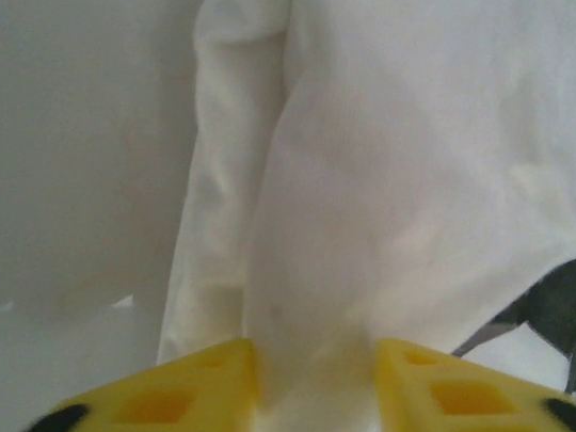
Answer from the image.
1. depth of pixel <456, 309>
11.9cm.
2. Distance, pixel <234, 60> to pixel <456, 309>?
9.1cm.
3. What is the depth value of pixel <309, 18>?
9.4cm.
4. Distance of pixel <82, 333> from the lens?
10.0cm.
